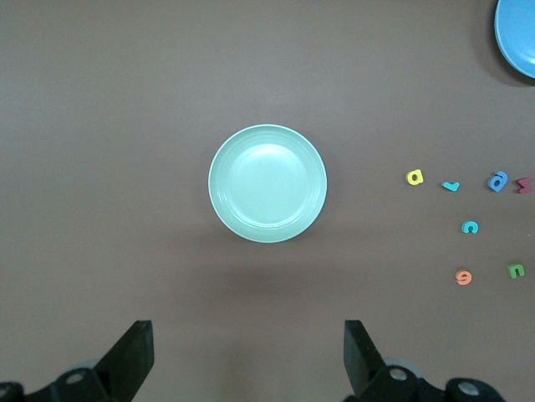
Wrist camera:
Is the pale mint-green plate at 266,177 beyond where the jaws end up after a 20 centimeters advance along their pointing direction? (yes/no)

Yes.

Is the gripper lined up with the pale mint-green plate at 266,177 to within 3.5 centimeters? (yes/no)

No.

